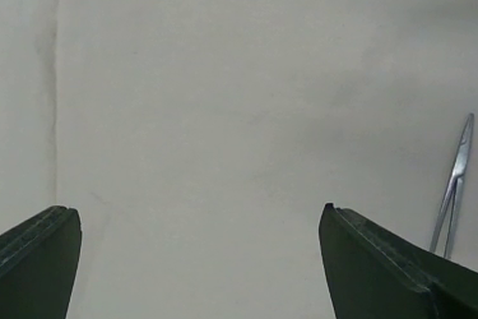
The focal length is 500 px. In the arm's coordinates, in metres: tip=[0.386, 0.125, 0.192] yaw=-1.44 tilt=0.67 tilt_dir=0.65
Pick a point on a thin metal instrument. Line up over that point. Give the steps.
Thin metal instrument: pixel (453, 194)
Where the gripper would land: (301, 98)
Error right in the picture ≈ 0.093 m
Error up in the picture ≈ -0.050 m
Picture right, in the arm's axes = (cos(yaw), sin(yaw)) = (cos(-1.44), sin(-1.44)) = (0.130, -0.991)
Picture up, in the arm's axes = (-sin(yaw), cos(yaw)) = (0.991, 0.130)
Move = error right * picture right + error up * picture up = 0.093 * (0.130, -0.991) + (-0.050) * (0.991, 0.130) = (-0.037, -0.099) m
New position = tip + move = (0.386, 0.125) + (-0.037, -0.099) = (0.349, 0.026) m
Distance to move = sqrt((-0.037)^2 + (-0.099)^2) = 0.106 m
Lined up to begin with (within 0.02 m)? 0.106 >= 0.02, so no
